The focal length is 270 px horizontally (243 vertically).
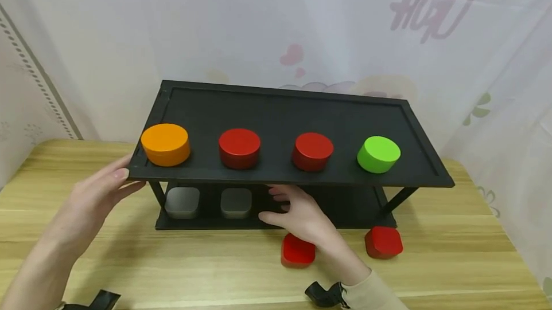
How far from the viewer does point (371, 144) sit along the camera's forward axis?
38.1 cm

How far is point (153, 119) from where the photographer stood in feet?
1.324

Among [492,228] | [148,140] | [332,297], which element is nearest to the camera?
[148,140]

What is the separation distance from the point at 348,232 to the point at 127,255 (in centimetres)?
41.2

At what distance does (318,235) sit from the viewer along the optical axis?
0.370 metres

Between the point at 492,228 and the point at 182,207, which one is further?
the point at 492,228

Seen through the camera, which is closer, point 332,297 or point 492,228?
point 332,297

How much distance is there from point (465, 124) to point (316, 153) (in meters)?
0.470

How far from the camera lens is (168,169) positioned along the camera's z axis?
1.173 ft

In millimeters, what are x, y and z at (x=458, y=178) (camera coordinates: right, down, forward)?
(476, 68, 673)

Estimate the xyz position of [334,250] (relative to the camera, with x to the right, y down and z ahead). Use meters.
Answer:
(0.081, 0.147, 0.362)

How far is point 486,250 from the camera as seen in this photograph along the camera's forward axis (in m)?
0.526

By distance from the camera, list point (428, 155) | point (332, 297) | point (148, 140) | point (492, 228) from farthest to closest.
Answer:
point (492, 228) > point (428, 155) > point (332, 297) > point (148, 140)

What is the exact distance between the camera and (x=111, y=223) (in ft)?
1.564

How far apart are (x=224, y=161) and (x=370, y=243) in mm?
325

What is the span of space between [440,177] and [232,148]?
0.326 metres

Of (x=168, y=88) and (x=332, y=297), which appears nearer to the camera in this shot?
(x=332, y=297)

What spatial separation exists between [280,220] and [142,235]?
9.59 inches

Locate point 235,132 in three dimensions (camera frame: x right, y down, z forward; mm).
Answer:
(-53, -33, 356)

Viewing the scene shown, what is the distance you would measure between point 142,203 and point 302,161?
0.325 metres

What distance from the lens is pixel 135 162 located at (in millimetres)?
349

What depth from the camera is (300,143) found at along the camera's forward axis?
1.184 feet

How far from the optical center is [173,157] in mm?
338
